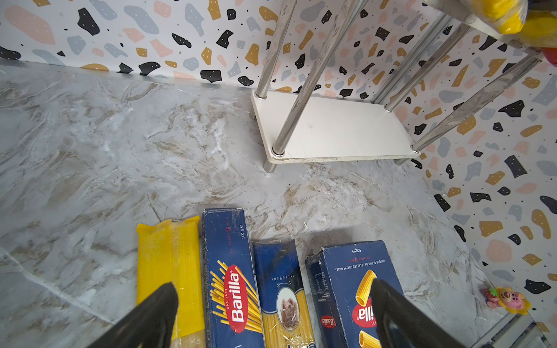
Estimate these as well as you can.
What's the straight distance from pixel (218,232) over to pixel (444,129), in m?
It's about 0.61 m.
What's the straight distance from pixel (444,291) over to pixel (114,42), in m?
It's about 0.90 m.
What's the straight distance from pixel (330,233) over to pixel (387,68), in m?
It's about 0.63 m.
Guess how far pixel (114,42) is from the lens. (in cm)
Approximately 41 cm.
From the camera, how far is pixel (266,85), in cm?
Approximately 44 cm.
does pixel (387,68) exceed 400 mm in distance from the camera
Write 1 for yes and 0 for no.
1
